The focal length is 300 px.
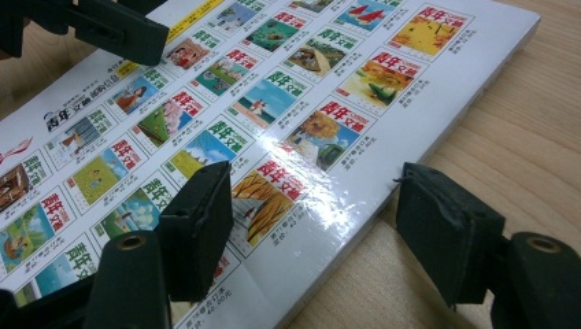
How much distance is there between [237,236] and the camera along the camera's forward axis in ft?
0.299

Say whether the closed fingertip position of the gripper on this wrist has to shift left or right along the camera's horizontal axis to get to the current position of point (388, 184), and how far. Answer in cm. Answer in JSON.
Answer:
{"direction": "right", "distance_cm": 2.1}

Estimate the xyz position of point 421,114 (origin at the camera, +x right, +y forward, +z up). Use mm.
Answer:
(45, 101, 17)

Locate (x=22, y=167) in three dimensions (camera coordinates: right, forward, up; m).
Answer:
(-0.130, 0.144, -0.002)

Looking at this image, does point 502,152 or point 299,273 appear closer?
point 299,273

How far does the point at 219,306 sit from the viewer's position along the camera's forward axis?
82 millimetres

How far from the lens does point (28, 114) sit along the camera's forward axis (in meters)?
0.167

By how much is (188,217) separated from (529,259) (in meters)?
0.066

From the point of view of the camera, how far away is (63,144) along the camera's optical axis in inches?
5.83

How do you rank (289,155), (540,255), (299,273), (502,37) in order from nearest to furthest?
1. (540,255)
2. (299,273)
3. (289,155)
4. (502,37)

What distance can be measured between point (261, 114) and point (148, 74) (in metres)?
0.083

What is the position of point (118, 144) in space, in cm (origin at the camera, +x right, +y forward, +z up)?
(-7.6, 13.2, 0.9)

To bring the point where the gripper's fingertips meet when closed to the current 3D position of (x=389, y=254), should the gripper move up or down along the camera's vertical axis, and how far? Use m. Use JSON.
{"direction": "down", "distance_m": 0.025}

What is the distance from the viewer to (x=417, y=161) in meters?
0.093

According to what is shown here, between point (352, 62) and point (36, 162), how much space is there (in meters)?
0.159

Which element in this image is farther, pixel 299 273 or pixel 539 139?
pixel 539 139

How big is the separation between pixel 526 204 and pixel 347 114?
2.80 inches

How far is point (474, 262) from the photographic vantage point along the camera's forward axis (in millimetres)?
61

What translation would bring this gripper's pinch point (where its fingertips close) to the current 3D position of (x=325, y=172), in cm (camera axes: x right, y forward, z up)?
(0.3, -1.6, 0.4)

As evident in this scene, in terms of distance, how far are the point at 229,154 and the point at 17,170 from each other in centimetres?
11.6

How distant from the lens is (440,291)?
69 millimetres

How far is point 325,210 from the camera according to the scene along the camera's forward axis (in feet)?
0.294

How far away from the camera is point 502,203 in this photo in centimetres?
10.6

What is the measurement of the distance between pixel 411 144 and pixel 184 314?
0.281 ft

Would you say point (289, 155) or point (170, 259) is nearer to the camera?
point (170, 259)

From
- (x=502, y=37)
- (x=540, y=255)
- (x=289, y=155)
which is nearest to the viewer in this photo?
(x=540, y=255)

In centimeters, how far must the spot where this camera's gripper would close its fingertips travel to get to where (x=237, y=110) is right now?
4.9
